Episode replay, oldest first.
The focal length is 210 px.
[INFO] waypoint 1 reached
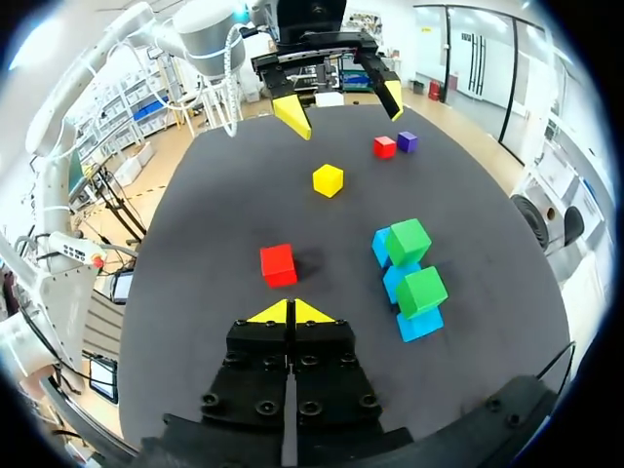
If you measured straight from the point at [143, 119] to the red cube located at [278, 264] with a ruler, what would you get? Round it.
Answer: 495 centimetres.
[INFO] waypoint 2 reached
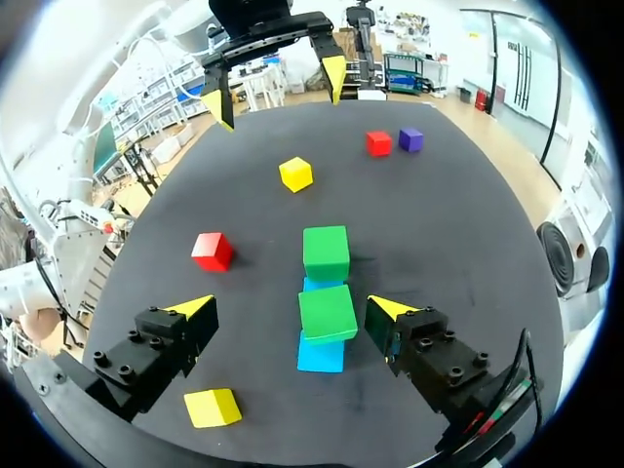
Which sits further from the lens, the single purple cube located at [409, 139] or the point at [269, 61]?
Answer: The point at [269, 61].
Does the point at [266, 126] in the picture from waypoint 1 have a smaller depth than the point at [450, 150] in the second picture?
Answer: No.
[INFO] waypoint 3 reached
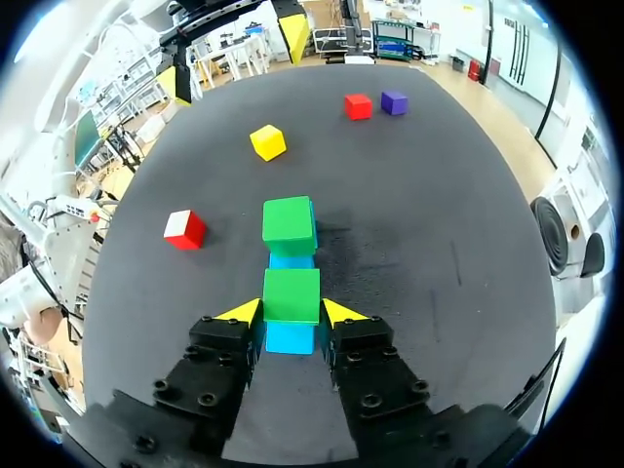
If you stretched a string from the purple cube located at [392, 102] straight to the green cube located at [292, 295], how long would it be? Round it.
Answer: 30 centimetres.
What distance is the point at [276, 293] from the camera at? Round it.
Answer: 10 centimetres.
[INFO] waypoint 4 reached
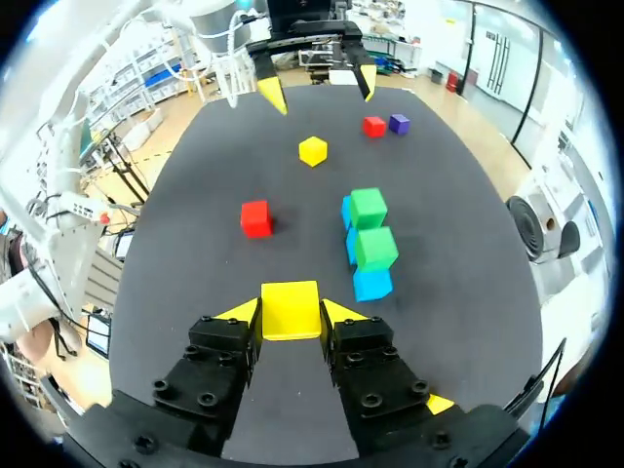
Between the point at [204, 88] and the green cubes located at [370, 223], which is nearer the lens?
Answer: The green cubes located at [370, 223].
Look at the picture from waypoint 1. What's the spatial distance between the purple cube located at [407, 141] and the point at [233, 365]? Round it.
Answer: 41 centimetres.
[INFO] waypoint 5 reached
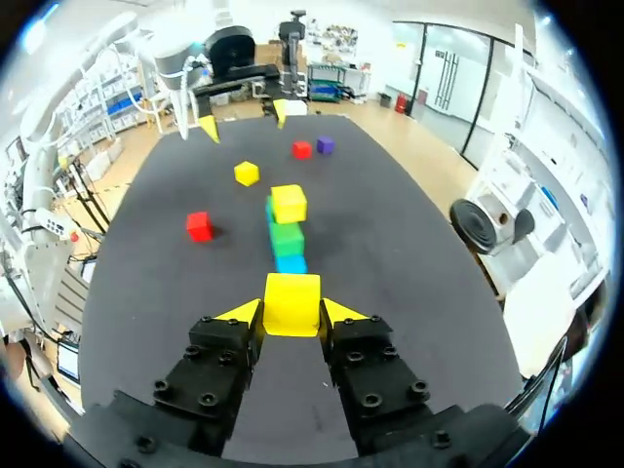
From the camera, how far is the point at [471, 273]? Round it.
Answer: 25 centimetres.
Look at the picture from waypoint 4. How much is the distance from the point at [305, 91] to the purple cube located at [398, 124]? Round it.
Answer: 29 centimetres.
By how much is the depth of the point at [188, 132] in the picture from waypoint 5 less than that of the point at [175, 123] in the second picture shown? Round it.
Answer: 328 centimetres.
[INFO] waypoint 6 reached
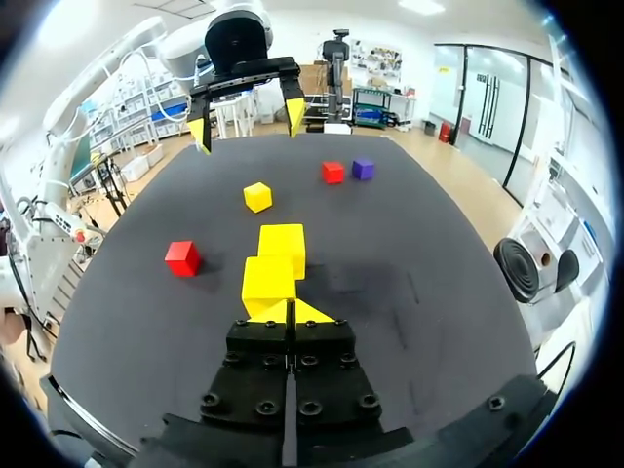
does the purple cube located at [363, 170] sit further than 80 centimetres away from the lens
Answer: No.
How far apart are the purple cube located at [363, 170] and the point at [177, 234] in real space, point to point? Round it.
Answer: 33 centimetres.
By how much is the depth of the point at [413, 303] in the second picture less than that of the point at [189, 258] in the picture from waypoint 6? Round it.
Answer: 6 centimetres.
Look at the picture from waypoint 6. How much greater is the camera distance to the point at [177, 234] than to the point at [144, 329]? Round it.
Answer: 11 centimetres.
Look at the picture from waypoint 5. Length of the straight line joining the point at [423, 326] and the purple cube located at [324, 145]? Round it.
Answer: 41 centimetres.
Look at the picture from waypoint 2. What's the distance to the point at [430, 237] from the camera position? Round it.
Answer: 19 centimetres.
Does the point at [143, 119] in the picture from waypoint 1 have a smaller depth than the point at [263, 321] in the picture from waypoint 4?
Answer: No.
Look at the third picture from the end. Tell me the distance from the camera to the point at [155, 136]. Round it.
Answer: 216 centimetres.
